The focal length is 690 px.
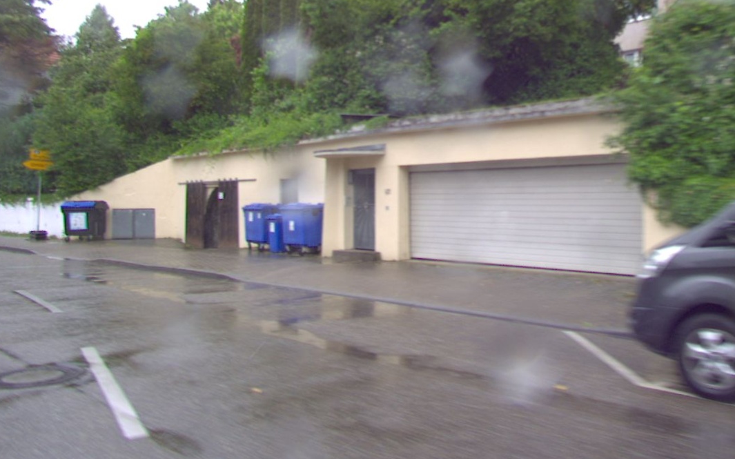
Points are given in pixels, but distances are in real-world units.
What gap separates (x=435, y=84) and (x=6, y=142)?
75.3 ft

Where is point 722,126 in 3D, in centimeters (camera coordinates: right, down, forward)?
(493, -138, 894)

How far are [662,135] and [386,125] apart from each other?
10696mm

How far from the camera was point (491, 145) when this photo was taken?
1376cm

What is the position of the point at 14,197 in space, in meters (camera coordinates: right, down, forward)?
(-15.22, -1.42, 32.69)

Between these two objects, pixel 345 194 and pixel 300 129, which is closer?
pixel 345 194

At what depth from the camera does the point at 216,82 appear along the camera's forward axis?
27.6m

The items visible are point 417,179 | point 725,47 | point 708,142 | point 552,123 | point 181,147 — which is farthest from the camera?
point 181,147

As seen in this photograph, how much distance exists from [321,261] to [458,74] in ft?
22.3

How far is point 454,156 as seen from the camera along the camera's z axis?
47.8 ft

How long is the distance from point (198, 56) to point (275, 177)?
32.6 feet

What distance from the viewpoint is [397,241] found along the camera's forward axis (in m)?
16.1

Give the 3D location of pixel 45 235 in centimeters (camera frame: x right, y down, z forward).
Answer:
(-1263, 16, 2967)

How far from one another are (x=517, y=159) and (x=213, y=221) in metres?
15.2

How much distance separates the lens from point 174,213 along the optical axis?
27374 millimetres

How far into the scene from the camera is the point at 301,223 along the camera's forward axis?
18.3m

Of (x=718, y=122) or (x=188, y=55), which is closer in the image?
(x=718, y=122)

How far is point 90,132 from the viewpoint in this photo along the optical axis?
2784 centimetres

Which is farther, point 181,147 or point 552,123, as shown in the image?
point 181,147

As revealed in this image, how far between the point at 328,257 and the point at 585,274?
23.6 ft

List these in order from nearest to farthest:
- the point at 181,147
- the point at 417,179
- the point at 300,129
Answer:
the point at 417,179
the point at 300,129
the point at 181,147

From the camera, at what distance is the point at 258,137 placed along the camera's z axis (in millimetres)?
23283

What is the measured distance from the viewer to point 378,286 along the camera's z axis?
14091mm
